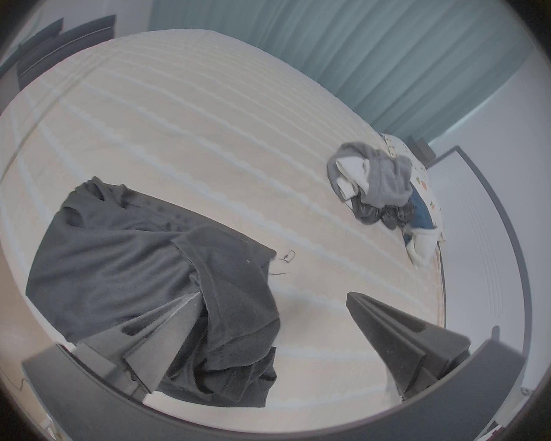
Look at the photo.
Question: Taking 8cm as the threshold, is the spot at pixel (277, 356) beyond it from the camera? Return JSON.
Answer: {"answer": true}

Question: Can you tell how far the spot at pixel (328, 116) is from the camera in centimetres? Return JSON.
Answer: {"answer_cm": 54.9}

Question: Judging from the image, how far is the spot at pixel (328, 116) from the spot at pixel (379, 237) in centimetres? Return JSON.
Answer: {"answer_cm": 50.7}

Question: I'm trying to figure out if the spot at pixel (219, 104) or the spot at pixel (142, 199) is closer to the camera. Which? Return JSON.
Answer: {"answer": "spot at pixel (142, 199)"}

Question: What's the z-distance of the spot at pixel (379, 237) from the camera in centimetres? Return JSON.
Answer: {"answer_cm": 35.7}

